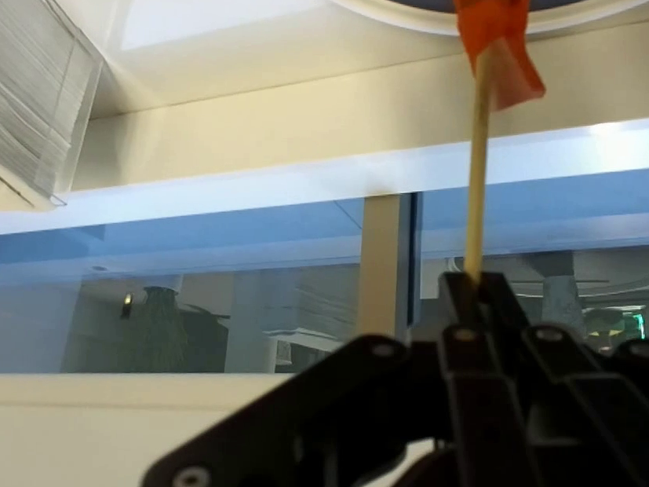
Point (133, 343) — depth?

Close to 129.3cm.

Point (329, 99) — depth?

Close to 62.0cm.

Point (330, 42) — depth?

Close to 57.8cm.

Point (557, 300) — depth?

Close to 112.9cm.

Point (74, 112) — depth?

Close to 60.0cm.

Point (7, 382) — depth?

Close to 77.7cm.

